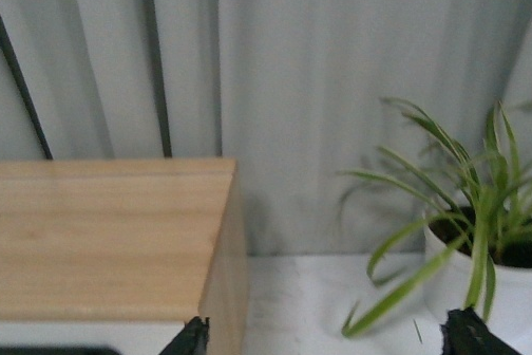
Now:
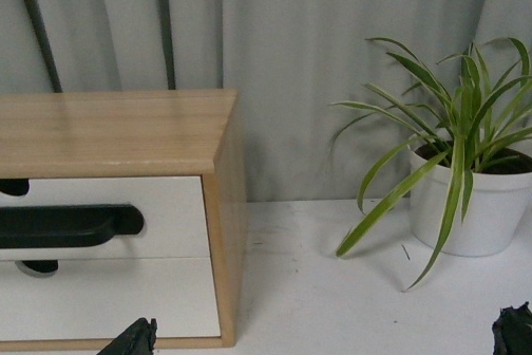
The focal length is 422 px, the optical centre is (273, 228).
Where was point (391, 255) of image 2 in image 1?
[401, 334]
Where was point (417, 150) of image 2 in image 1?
[433, 223]
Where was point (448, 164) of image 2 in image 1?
[469, 249]
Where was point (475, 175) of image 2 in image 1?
[498, 268]
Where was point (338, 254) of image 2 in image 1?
[344, 332]
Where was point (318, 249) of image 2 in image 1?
[323, 325]
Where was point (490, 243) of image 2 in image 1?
[511, 328]
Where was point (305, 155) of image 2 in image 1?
[312, 214]
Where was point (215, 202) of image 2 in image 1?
hidden
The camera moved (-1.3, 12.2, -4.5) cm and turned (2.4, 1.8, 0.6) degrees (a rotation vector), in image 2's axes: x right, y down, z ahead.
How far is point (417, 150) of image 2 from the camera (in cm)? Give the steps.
In image 1: (433, 223)
Lens distortion: small
With the camera's turn undone = (433, 223) rotated by (-2.4, -1.8, -0.6) degrees = (418, 239)
Disparity in y = 239 - 150 = 89 px
Pixels from centre = 239 - 228 = 11 px
Depth = (focal length × move down - pixels from centre × move ahead) / disparity = (422 × 12.2 - 11 × (-4.5)) / 89 = (5148.4 - (-49.5)) / 89 = 5197.9 / 89 = 58.4 cm
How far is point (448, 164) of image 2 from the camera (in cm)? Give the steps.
In image 1: (469, 249)
Lens distortion: small
With the camera's turn undone = (469, 249) rotated by (-2.4, -1.8, -0.6) degrees = (454, 264)
Disparity in y = 264 - 164 = 100 px
Pixels from centre = 264 - 228 = 36 px
Depth = (focal length × move down - pixels from centre × move ahead) / disparity = (422 × 12.2 - 36 × (-4.5)) / 100 = (5148.4 - (-162)) / 100 = 5310.4 / 100 = 53.1 cm
